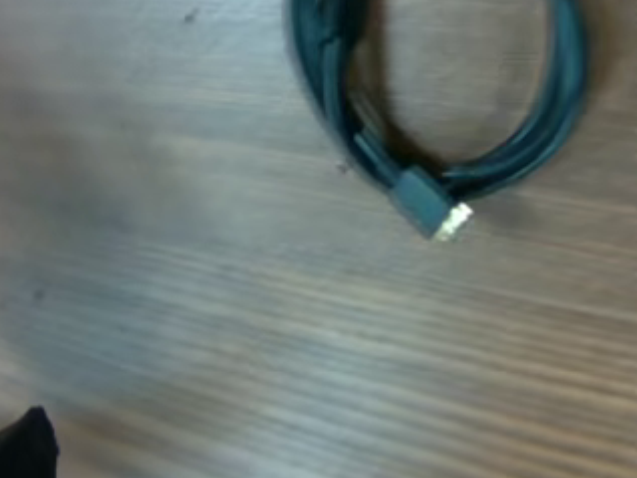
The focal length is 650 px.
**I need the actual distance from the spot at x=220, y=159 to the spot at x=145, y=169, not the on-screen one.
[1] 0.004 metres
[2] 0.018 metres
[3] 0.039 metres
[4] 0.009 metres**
3

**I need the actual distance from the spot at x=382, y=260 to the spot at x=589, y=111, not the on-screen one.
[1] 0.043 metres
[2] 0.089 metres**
2

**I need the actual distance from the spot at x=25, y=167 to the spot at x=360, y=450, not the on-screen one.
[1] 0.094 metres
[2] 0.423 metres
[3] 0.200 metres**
3

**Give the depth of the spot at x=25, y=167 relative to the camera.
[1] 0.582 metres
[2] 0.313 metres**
2

